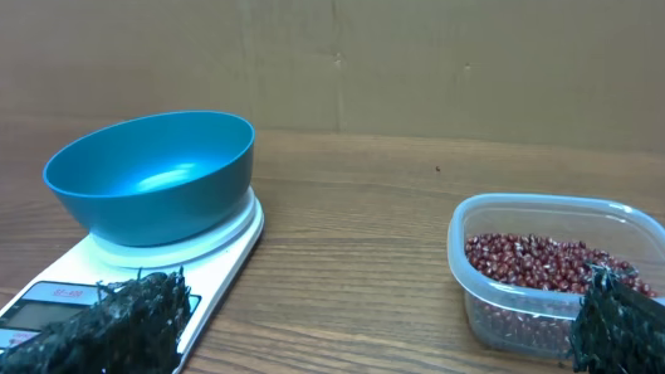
[request] Is the blue bowl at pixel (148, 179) beyond where the jaws end up after a 500 mm advance along their pointing direction?
[reply] no
[request] Could you tell me how far to the left or right the blue bowl is from the fingers (mm)?
[reply] 247 mm to the left
[request] Robot self-check: advance 80 mm in gripper direction; still short of the white scale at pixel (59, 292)?
[reply] yes
[request] how far sideways is the white scale from the tool tip
In mm, please.
[reply] 255 mm to the left
